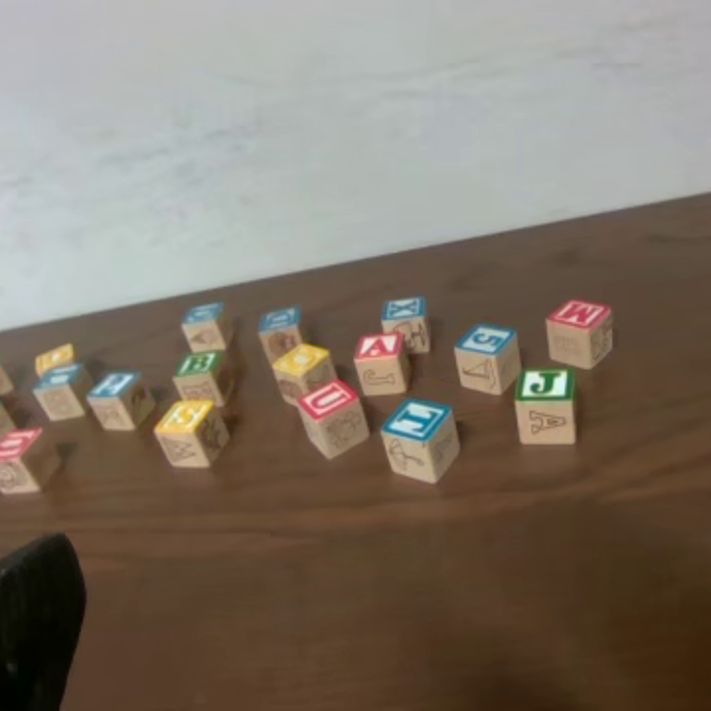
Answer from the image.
### To pick up the animal-picture cube near x=421, y=431, how wide is it across (m)?
0.044

### What depth does the camera see the animal-picture cube near x=421, y=431 at (m)?
0.337

### How far away from the viewer does the blue-faced cube near x=66, y=384 sit (m)?
0.476

